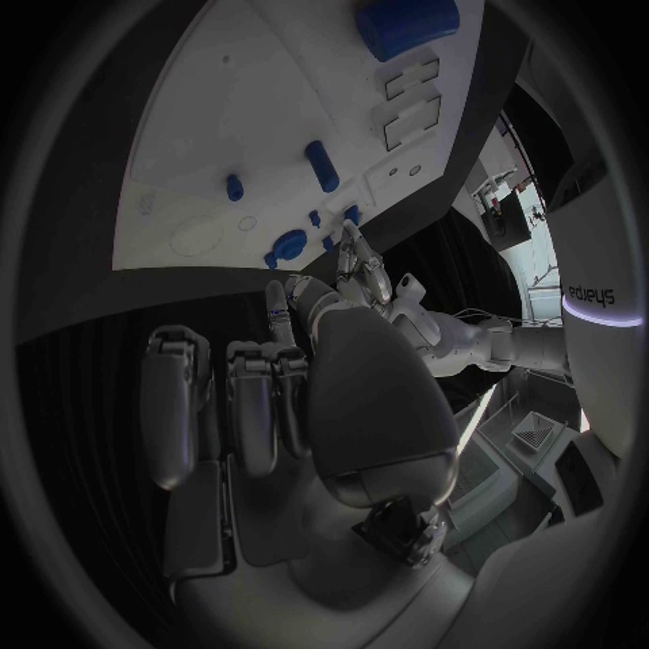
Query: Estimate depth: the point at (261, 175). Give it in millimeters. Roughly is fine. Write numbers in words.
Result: one hundred thirty-two millimetres
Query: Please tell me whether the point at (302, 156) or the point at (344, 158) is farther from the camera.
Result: the point at (344, 158)
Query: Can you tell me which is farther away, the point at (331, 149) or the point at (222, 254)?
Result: the point at (222, 254)
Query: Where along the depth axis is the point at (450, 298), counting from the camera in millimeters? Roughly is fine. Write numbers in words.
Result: one thousand one hundred sixty-eight millimetres
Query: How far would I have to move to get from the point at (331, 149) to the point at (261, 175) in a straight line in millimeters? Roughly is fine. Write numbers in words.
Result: sixty-eight millimetres
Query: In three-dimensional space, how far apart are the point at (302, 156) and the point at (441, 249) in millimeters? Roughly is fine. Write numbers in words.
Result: one thousand four hundred eighty-five millimetres
